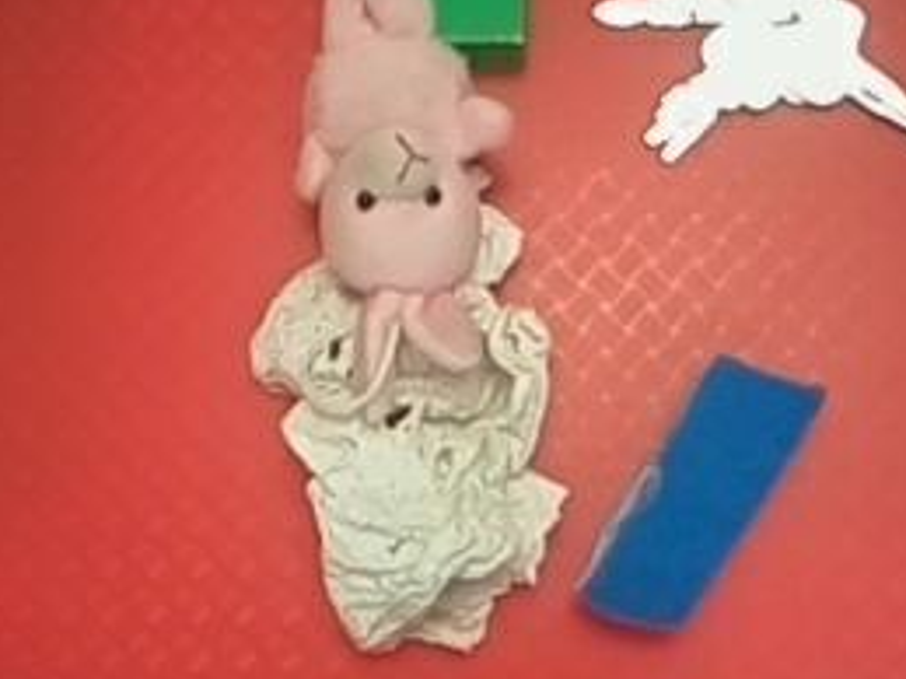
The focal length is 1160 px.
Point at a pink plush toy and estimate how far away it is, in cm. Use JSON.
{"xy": [393, 152], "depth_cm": 28.0}
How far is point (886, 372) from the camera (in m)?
0.307
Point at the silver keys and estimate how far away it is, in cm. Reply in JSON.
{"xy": [785, 47], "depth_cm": 31.2}
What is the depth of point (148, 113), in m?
0.312
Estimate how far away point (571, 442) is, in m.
0.304
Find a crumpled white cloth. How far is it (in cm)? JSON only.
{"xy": [411, 463], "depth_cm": 28.8}
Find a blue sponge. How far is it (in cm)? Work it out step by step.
Pixel: (701, 491)
Edges: (623, 623), (775, 376)
Span in the image = √((775 − 623)² + (623 − 376)²) = 290 px
True span ≈ 7.4 cm
Distance from the camera = focal length × true span ÷ span in the image = 1160 × 7.4 ÷ 290 = 29.6 cm
